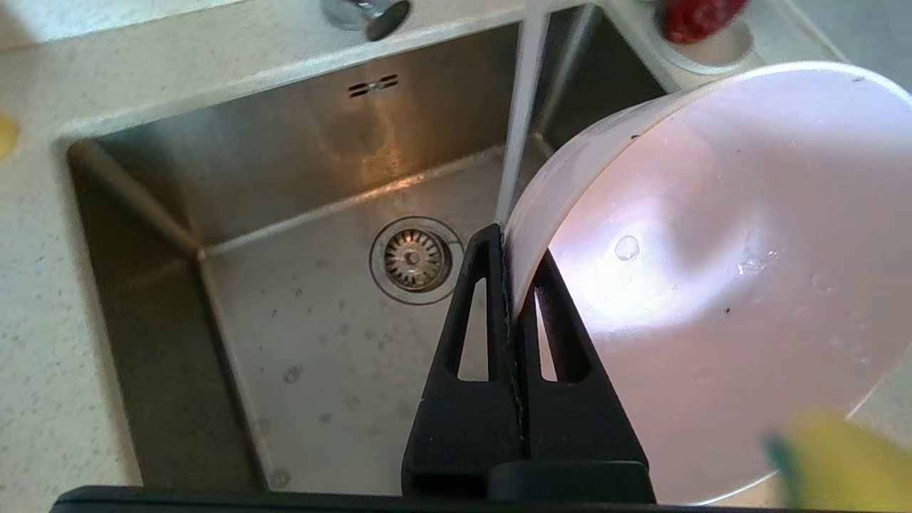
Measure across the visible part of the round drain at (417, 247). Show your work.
Physical size ~ 11.3 cm
Edge pixels: (404, 302), (425, 217)
Apparent size = sqrt((425 - 404)**2 + (302 - 217)**2) = 88 px
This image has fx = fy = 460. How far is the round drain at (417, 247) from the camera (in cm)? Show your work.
Distance = focal length * physical size / apparent size = 460 * 11.3 / 88 = 59.1 cm
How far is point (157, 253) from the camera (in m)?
0.43
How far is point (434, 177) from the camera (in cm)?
60.6
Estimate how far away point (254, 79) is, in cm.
38.0
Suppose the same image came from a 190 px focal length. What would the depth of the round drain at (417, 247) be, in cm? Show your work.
Distance = focal length * physical size / apparent size = 190 * 11.3 / 88 = 24.4 cm
